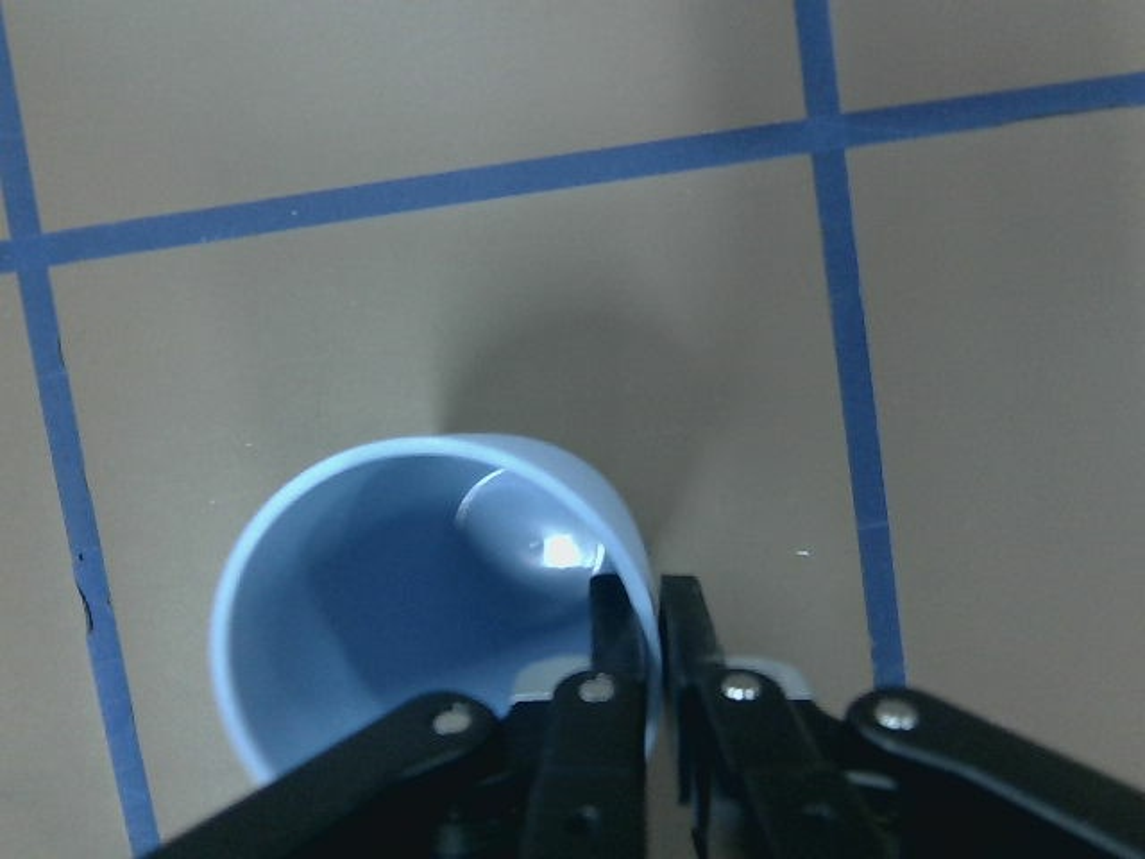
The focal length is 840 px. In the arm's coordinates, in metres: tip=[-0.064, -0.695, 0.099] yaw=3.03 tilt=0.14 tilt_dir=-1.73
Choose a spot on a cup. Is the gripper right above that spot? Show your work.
Cup: pixel (358, 591)
Where the gripper would land: (647, 630)
Offset right in the image ≈ -0.067 m
Offset up in the image ≈ -0.003 m
Image right, in the arm's axes = (cos(yaw), sin(yaw)) = (cos(3.03), sin(3.03)) = (-0.994, 0.111)
Image up, in the arm's axes = (-sin(yaw), cos(yaw)) = (-0.111, -0.994)
Move = offset right × image right + offset up × image up = -0.067 × (-0.994, 0.111) + (-0.003) × (-0.111, -0.994) = (0.067, -0.004) m
Target = tip + move = (-0.064, -0.695) + (0.067, -0.004) = (0.003, -0.699) m
Length of the move = √(0.067² + (-0.004)²) = 0.067 m
Lined up (within 0.02 m)? 0.067 ≥ 0.02, so no
